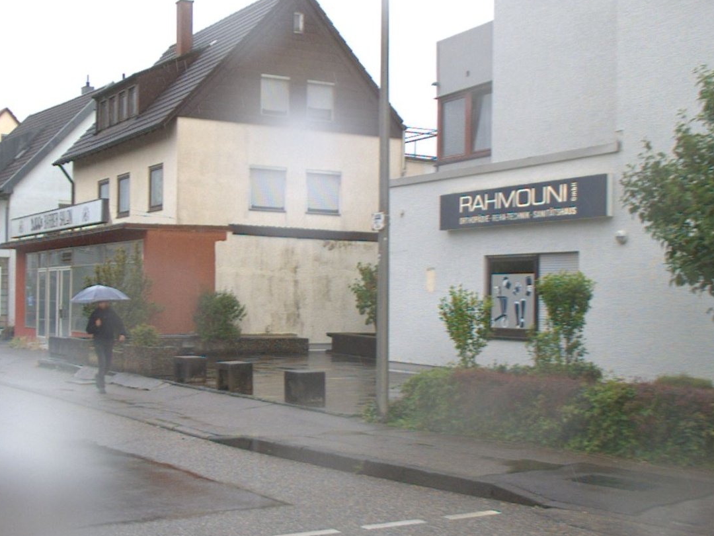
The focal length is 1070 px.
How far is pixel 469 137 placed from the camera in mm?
23777

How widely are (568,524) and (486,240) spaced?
1131 centimetres

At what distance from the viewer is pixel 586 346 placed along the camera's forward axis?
1412 centimetres

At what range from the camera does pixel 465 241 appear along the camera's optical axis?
19.2m

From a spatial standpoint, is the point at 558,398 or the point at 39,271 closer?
the point at 558,398

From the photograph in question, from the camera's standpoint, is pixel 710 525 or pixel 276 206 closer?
pixel 710 525

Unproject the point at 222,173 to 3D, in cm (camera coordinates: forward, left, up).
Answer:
(3071, 389, 261)

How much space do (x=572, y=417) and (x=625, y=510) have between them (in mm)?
2876

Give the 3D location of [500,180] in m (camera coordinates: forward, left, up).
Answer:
(18.41, -2.42, 1.41)

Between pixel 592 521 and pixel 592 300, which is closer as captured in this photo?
pixel 592 521

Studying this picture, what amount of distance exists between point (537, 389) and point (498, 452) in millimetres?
978

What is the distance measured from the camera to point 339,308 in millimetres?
29236

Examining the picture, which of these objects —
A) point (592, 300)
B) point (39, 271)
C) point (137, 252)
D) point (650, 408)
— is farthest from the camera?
point (39, 271)

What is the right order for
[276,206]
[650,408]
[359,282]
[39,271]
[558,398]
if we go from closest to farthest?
[650,408], [558,398], [359,282], [276,206], [39,271]

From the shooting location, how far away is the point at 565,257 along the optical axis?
1722 centimetres

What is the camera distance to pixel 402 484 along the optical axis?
9169 mm

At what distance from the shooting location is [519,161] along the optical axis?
18.0m

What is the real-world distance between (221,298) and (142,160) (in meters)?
7.47

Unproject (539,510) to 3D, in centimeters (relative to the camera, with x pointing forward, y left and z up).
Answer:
(802, -135, -172)

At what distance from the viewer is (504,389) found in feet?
37.6

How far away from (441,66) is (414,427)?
1379 centimetres

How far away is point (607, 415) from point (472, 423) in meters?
1.87

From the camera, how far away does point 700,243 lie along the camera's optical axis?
36.7ft
